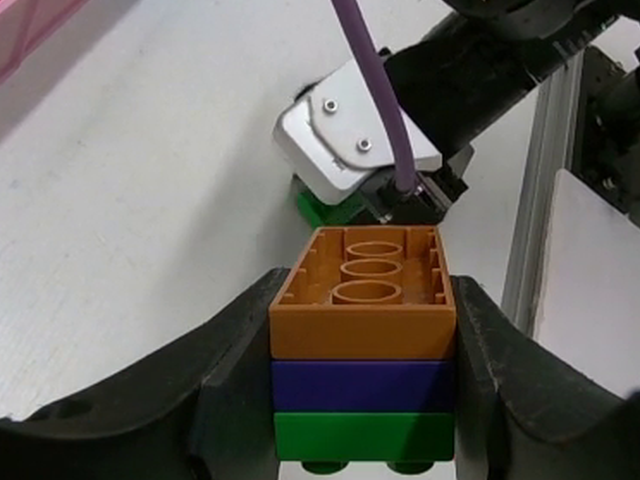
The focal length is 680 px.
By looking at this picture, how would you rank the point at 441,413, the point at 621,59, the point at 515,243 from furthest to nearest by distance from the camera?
the point at 621,59
the point at 515,243
the point at 441,413

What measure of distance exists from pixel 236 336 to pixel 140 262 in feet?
0.89

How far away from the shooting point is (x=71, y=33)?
1.315 feet

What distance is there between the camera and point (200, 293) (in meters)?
0.38

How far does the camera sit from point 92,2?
0.42 m

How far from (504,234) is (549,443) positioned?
1.591 feet

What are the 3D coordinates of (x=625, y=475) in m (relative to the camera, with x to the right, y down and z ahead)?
(0.019, 0.015, 0.042)

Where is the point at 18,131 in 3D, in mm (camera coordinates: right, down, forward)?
(-154, -56, 364)

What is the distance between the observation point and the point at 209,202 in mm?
401

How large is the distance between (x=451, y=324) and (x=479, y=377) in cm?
2.4

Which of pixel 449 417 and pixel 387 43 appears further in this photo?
pixel 387 43

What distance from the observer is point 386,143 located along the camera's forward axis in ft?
0.88

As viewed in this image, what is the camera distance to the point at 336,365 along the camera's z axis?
0.12m

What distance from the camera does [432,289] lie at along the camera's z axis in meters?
0.14

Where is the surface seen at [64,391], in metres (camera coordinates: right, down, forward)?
(-0.116, 0.069, 0.326)

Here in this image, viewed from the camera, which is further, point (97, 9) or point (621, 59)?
point (621, 59)

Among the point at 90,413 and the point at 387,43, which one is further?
the point at 387,43

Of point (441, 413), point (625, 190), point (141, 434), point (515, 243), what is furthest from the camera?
point (625, 190)

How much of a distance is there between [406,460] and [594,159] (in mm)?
558

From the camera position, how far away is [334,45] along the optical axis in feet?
1.66

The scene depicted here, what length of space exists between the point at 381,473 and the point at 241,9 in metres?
0.32

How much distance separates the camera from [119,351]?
345 millimetres

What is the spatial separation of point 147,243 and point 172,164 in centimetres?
5.3
